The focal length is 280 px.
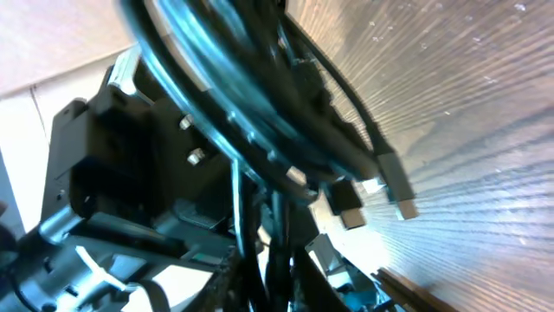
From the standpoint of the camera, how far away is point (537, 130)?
0.12 metres

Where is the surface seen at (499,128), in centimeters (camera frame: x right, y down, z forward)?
(11.5, -1.3, 14.3)

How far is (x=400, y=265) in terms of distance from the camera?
0.36 metres

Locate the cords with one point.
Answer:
(259, 130)

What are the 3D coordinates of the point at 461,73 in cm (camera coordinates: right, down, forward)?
(10.0, -4.3, 14.9)

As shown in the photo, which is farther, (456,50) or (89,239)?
(456,50)

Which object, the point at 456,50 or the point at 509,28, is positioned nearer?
the point at 509,28

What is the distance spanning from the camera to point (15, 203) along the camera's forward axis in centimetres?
83.4

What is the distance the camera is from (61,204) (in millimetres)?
82

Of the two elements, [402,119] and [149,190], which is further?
[402,119]

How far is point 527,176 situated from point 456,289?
167 mm

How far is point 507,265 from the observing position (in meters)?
0.18

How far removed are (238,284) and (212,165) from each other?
0.04 metres

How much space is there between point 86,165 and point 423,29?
17.8 cm

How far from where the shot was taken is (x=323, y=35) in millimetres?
279

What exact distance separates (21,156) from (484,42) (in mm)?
1122

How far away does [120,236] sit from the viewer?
3.72 inches

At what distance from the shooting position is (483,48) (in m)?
0.13
